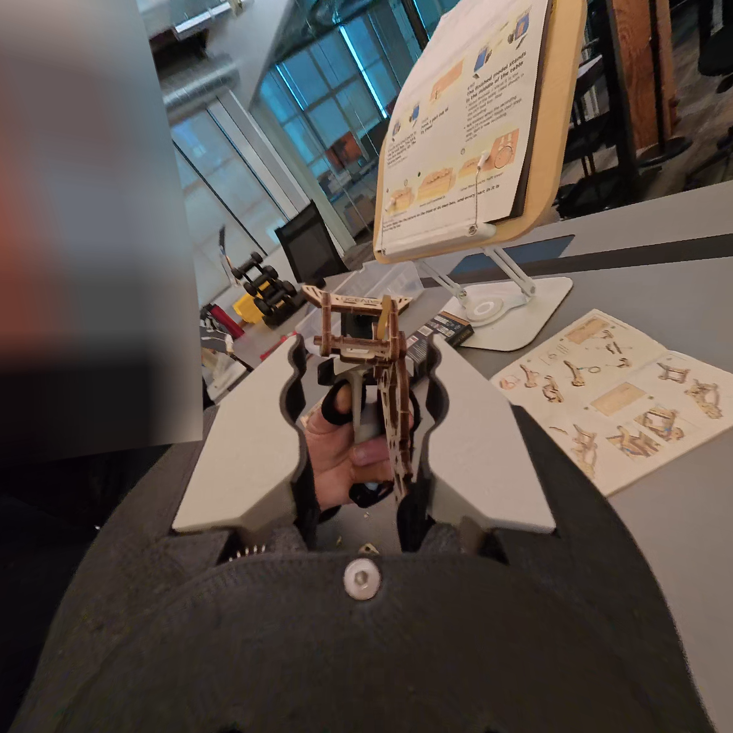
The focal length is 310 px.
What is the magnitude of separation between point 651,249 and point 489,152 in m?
0.27

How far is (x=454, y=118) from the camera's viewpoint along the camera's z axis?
404 millimetres

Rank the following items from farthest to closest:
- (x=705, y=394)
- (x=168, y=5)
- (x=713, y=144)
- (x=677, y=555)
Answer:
(x=168, y=5) > (x=713, y=144) > (x=705, y=394) > (x=677, y=555)

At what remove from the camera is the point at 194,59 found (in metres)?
4.05

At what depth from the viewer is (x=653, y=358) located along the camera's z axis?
31.0cm

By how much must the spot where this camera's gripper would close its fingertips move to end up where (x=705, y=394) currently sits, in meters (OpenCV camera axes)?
(0.290, 0.039, 0.111)

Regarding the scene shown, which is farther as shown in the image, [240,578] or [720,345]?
[720,345]

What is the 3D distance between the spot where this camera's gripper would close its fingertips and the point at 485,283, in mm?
544

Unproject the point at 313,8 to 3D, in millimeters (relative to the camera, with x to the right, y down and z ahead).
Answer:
(-692, -4681, 4026)

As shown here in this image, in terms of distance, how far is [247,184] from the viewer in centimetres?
494.7

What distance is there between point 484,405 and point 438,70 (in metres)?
0.56

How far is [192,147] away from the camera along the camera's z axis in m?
4.49

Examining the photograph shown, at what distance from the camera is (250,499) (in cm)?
6.5

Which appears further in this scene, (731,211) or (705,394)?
(731,211)

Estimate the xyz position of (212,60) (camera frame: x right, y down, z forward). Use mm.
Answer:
(-1934, -3836, 3860)

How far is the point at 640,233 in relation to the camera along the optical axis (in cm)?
45.9

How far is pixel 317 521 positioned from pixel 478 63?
0.56 meters

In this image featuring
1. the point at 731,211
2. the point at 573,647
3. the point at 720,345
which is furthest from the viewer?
the point at 731,211

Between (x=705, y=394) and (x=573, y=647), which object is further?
(x=705, y=394)

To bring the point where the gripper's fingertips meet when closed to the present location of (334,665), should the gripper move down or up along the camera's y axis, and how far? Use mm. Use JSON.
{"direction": "down", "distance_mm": 55}

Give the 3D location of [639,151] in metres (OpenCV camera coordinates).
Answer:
(1.765, -1.387, 1.987)

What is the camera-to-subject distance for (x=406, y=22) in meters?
4.84

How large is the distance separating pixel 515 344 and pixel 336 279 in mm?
1066

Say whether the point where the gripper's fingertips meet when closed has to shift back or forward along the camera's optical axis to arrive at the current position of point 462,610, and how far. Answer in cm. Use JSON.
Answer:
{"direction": "back", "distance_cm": 10.6}

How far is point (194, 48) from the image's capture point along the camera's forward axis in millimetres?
3996

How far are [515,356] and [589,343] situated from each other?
0.303 feet

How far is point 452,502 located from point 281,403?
2.11 inches
